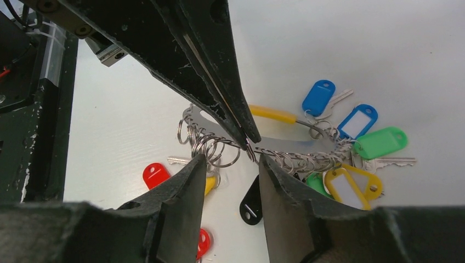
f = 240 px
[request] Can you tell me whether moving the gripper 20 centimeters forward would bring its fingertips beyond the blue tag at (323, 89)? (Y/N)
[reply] Y
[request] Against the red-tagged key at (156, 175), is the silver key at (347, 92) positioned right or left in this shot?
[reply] right
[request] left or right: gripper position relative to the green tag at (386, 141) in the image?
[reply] left
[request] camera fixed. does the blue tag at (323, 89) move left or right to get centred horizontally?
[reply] left
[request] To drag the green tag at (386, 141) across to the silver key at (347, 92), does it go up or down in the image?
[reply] up
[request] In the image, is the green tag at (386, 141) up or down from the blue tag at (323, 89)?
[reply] down
